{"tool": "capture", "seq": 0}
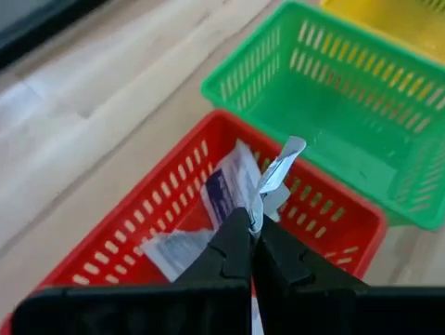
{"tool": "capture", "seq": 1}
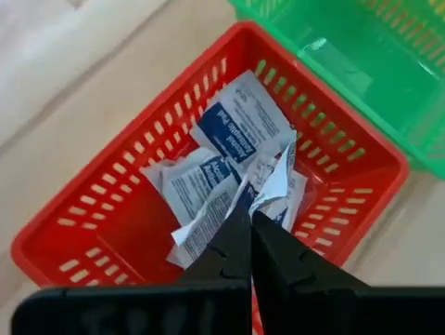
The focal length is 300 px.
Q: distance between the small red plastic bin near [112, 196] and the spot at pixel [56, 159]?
5.2cm
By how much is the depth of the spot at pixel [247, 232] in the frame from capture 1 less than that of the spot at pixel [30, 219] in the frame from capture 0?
11.9cm
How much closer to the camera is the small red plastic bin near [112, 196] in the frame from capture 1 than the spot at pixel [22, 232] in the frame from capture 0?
3.4cm
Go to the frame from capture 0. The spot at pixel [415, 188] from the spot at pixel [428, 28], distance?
19.8cm
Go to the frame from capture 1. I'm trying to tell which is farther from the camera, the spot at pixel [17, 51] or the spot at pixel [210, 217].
the spot at pixel [17, 51]
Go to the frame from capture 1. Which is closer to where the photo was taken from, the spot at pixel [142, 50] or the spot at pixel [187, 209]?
the spot at pixel [187, 209]
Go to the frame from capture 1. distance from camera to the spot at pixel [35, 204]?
18.1cm
